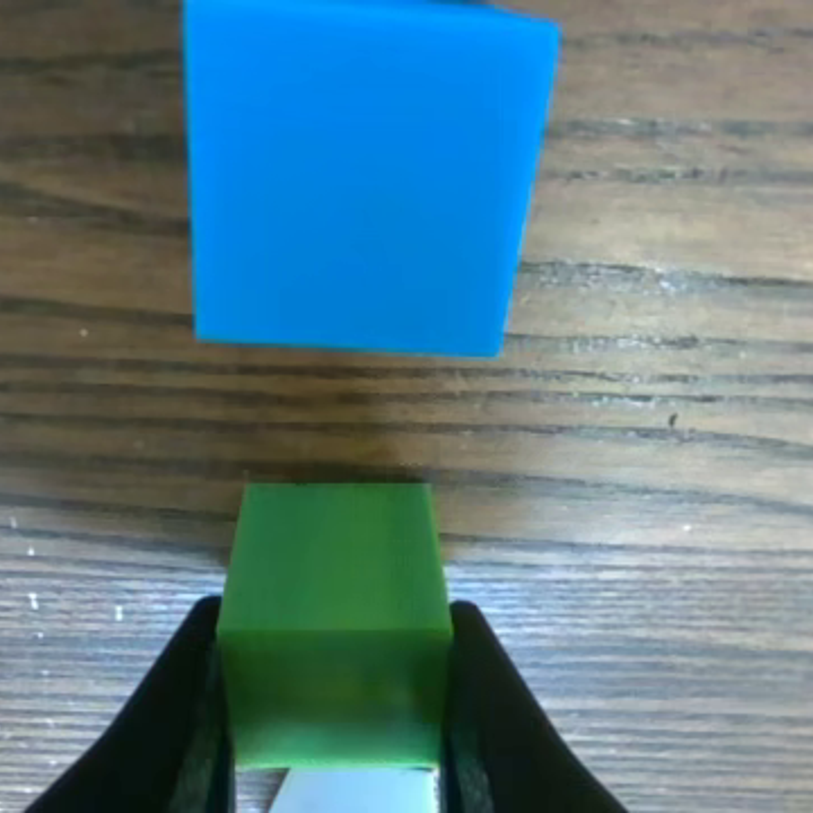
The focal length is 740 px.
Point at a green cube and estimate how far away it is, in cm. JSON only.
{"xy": [333, 610], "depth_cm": 8.3}
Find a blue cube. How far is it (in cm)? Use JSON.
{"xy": [373, 100], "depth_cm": 5.5}
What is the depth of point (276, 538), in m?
0.093
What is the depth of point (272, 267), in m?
0.060
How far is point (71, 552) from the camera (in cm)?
10.8
